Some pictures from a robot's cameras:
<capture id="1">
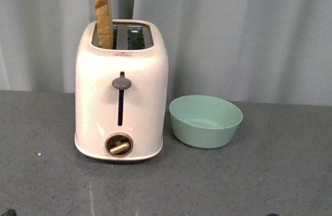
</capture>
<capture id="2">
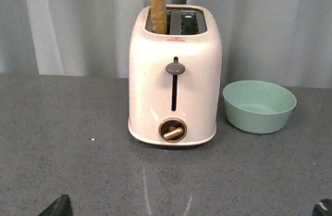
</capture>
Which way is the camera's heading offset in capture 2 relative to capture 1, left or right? left
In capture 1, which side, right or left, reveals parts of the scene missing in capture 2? right
